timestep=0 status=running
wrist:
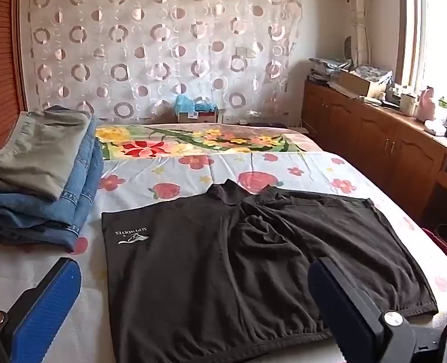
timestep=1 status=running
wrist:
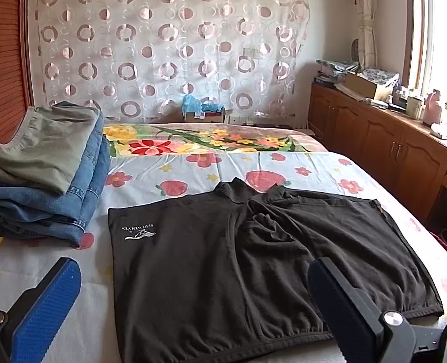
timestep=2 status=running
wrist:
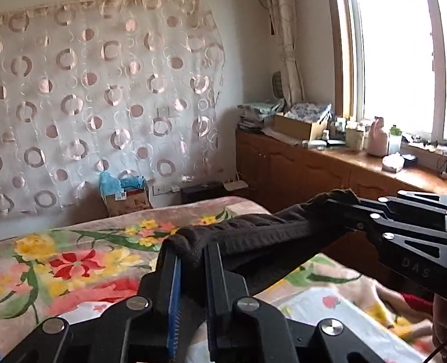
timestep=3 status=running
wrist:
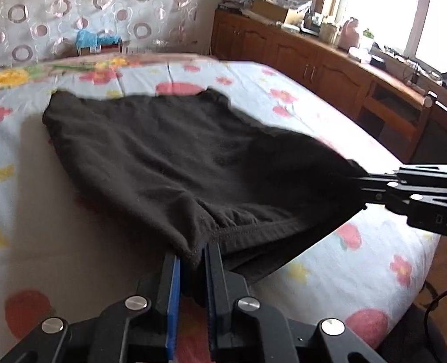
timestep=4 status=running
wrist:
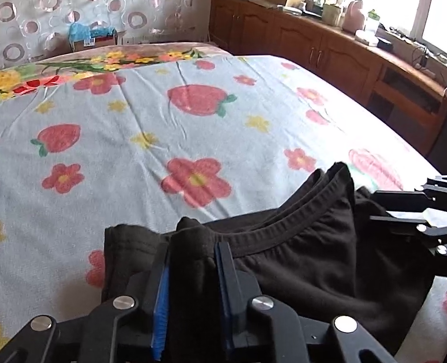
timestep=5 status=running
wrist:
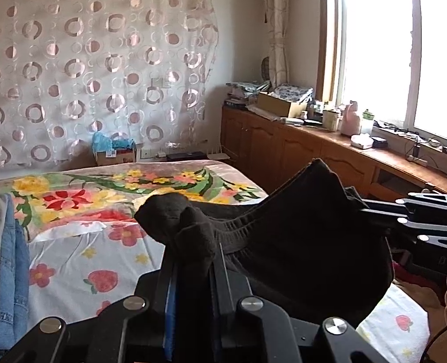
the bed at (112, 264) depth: 36 centimeters.
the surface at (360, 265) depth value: 15 centimeters.
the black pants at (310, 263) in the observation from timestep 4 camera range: 16 centimeters.
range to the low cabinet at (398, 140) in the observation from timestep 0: 128 centimeters.
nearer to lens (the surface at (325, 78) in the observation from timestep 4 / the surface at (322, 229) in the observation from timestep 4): The surface at (322, 229) in the observation from timestep 4.
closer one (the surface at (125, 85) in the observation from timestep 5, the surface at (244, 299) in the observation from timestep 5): The surface at (244, 299) in the observation from timestep 5.
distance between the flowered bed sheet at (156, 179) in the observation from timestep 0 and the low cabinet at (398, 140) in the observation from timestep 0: 138 centimeters.
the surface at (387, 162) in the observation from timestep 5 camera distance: 117 centimeters.
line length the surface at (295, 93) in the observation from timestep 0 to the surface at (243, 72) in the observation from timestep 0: 48 centimeters.
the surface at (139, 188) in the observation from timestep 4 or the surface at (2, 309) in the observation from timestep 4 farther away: The surface at (139, 188) in the observation from timestep 4.
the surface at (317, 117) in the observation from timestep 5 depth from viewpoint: 179 centimeters.
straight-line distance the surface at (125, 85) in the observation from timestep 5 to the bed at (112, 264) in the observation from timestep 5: 172 centimeters.
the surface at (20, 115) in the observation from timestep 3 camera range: 25 centimeters.
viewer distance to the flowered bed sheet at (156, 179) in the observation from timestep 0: 44 centimeters.
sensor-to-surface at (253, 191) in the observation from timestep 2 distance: 210 centimeters.
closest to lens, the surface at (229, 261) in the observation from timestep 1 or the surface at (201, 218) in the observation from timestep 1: The surface at (229, 261) in the observation from timestep 1.
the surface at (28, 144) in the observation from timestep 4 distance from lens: 20 centimeters.
